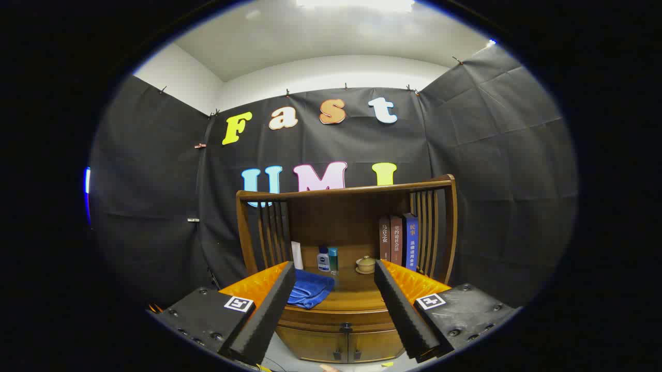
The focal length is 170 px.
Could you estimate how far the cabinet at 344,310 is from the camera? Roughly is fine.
~36 cm

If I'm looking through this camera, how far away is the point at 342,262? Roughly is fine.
~69 cm

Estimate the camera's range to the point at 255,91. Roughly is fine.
~126 cm

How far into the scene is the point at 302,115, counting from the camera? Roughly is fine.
~112 cm

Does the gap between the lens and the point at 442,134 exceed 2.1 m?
no

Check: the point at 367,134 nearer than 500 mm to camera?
no

